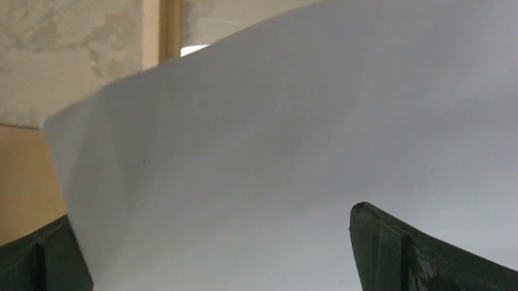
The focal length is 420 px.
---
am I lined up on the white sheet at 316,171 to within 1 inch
No

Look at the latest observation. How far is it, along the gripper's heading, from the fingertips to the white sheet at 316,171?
2.3 inches

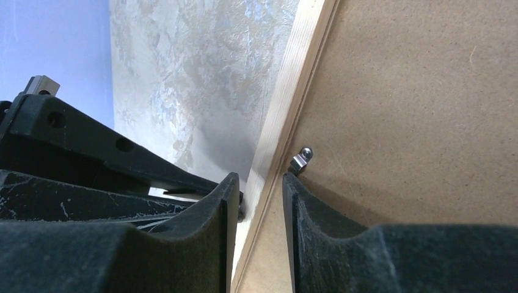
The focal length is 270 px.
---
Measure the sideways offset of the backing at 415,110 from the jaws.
Right: 2.3 inches

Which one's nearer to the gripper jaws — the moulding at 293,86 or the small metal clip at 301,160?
The small metal clip

